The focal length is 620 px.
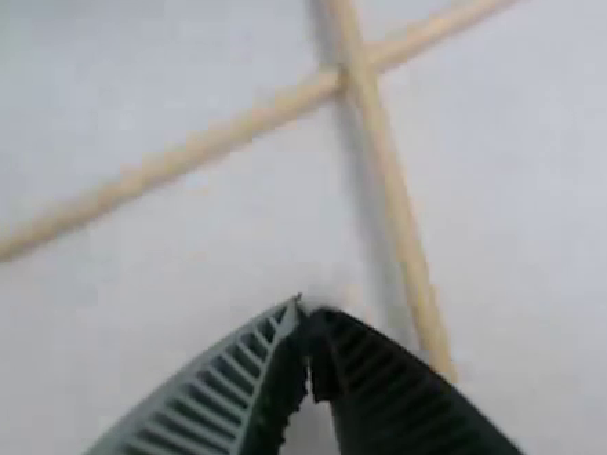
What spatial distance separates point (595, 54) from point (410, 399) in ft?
0.37

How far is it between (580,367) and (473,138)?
6.1cm

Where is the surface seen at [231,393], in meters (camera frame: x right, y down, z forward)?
(-0.012, 0.027, 0.104)

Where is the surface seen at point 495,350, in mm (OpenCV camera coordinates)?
(44, 28, 143)

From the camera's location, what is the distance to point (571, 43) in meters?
0.16

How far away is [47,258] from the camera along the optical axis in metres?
0.17

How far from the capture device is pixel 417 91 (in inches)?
6.54

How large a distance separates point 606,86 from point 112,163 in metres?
0.13

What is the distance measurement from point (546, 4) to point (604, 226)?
0.216ft

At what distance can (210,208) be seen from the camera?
166 mm

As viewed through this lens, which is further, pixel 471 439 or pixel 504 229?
pixel 504 229

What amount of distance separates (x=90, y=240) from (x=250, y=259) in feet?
0.14

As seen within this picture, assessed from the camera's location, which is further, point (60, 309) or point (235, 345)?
point (60, 309)

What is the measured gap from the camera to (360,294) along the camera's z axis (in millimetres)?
154

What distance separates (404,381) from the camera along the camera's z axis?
108 millimetres

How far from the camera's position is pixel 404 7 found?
6.87 inches

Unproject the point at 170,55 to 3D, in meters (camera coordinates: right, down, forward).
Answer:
(-0.038, -0.050, 0.181)

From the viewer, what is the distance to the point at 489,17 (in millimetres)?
170

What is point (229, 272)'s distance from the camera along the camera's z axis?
160 millimetres

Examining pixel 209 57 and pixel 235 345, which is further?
pixel 209 57

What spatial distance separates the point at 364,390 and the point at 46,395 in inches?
3.46
